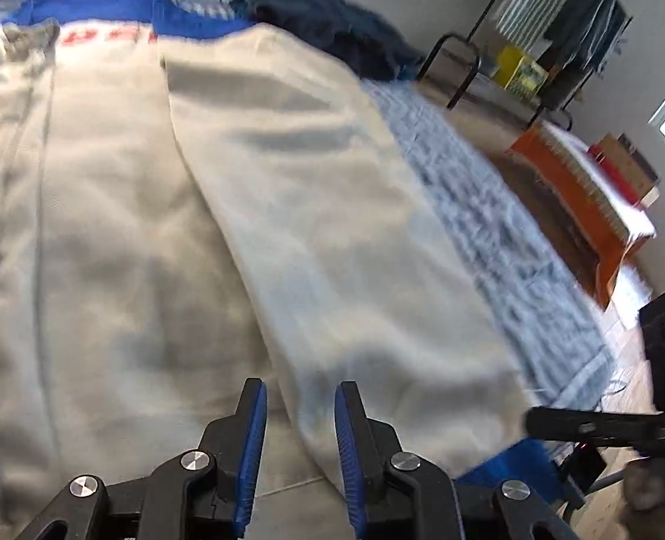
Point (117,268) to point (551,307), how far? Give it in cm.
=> 37.0 cm.
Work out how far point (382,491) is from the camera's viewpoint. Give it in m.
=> 0.069 m.
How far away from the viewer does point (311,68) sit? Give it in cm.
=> 36.0 cm.
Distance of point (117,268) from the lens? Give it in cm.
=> 15.5 cm.
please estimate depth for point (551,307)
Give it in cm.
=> 32.5 cm.
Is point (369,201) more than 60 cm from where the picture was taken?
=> Nope.
